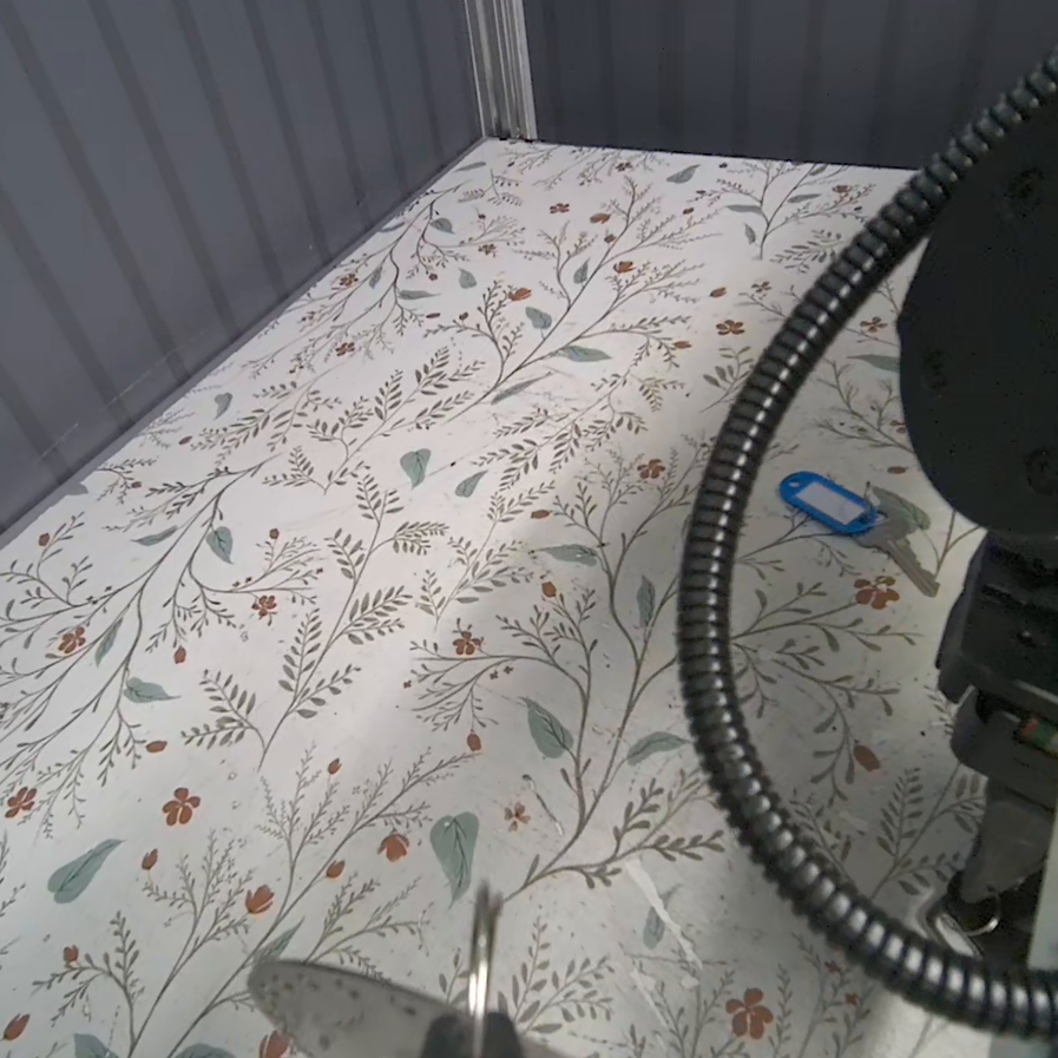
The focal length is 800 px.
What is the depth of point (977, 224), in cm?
12.2
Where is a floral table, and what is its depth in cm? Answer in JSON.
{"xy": [192, 657], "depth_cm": 39.8}
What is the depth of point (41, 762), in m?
0.374
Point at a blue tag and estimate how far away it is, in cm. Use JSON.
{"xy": [823, 504], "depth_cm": 38.0}
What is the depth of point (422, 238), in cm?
63.8
